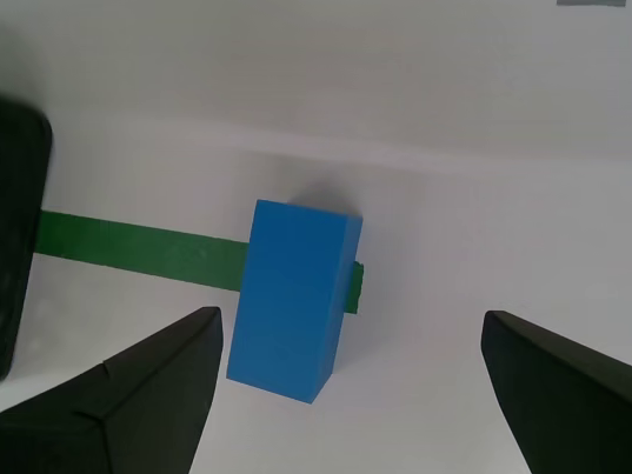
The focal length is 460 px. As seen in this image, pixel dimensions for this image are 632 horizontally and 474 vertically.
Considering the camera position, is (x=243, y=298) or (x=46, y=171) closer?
(x=243, y=298)

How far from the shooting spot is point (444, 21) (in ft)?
0.683

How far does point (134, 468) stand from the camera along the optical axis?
65 mm

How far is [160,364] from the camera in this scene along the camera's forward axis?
0.074 meters

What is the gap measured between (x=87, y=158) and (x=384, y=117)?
169 millimetres

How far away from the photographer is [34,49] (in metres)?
0.269

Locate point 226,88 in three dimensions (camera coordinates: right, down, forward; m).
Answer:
(-0.046, -0.077, 0.237)

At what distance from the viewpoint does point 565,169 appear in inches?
7.72

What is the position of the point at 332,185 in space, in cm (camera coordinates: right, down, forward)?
(0.8, -2.5, 22.3)

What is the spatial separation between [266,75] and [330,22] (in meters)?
0.040

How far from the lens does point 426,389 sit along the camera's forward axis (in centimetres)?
21.2

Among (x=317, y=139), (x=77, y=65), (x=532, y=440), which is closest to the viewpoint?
(x=532, y=440)

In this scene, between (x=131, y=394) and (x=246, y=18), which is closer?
(x=131, y=394)

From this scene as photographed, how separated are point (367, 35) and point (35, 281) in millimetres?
234

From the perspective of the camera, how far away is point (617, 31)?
19.0 centimetres

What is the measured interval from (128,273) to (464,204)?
18.1cm

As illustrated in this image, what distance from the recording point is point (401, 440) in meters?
0.215

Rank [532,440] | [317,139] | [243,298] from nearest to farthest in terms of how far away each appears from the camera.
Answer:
1. [532,440]
2. [243,298]
3. [317,139]

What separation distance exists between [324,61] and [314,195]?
0.065 m

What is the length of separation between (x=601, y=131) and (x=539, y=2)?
0.062 m

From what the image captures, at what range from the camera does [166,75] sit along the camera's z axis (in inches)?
9.69

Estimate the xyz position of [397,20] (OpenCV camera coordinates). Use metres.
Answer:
(0.038, -0.101, 0.214)
